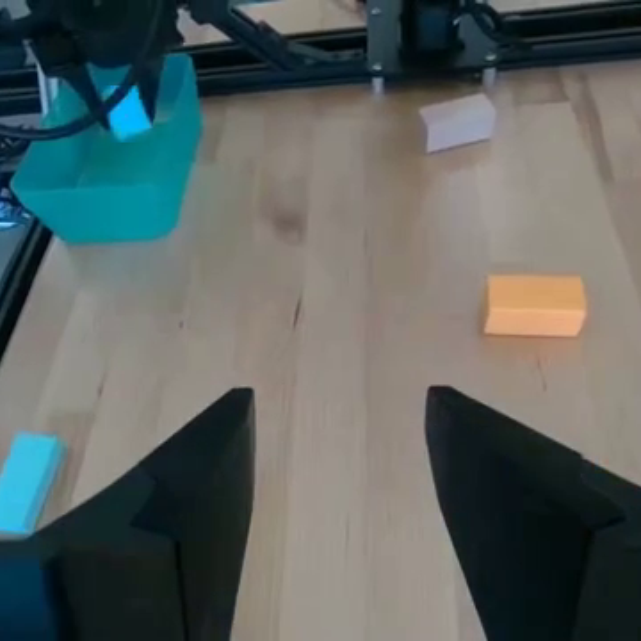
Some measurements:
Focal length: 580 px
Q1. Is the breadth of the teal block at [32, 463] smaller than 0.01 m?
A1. no

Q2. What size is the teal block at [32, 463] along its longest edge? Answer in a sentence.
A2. The real-world length of the teal block at [32, 463] comes to approximately 0.063 m.

